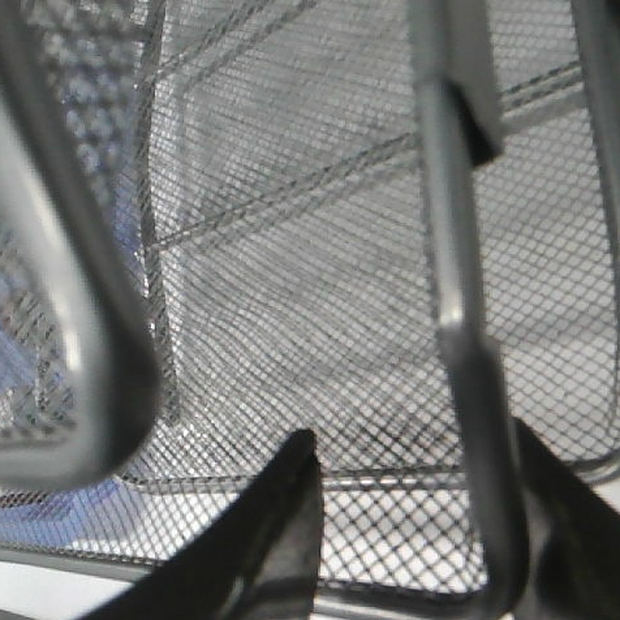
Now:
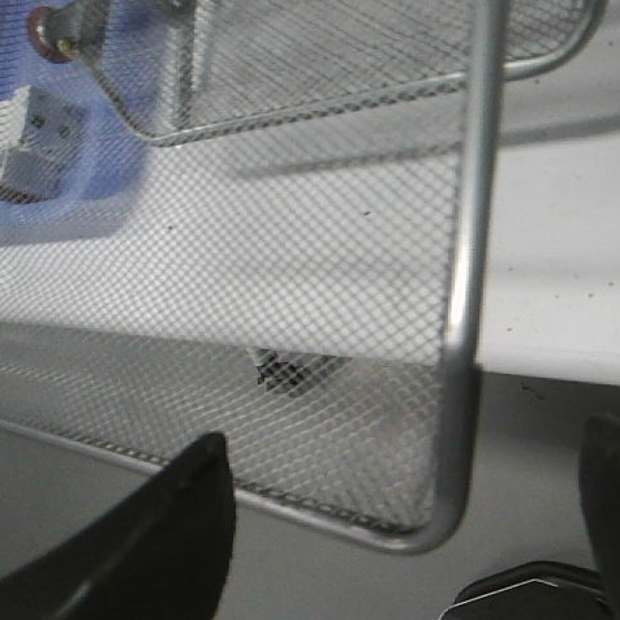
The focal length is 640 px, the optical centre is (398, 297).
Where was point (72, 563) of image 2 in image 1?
on the gripper
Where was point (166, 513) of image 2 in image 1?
on the gripper
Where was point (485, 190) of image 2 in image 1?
moved
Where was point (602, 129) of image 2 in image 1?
out of view
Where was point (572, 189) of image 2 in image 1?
out of view
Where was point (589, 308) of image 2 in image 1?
out of view
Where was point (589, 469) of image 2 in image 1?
on the gripper
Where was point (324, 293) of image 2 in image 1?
out of view
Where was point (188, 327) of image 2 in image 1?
out of view
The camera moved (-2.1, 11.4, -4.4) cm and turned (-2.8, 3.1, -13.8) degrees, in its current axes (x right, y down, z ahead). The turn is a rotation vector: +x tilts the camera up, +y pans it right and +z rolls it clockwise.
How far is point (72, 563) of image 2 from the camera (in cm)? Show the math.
In image 1: it moves with the camera, so can't triangulate
Depth by eye ≈ 6.9 cm
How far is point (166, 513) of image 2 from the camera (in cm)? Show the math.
In image 1: it moves with the camera, so can't triangulate
Depth by eye ≈ 8.0 cm
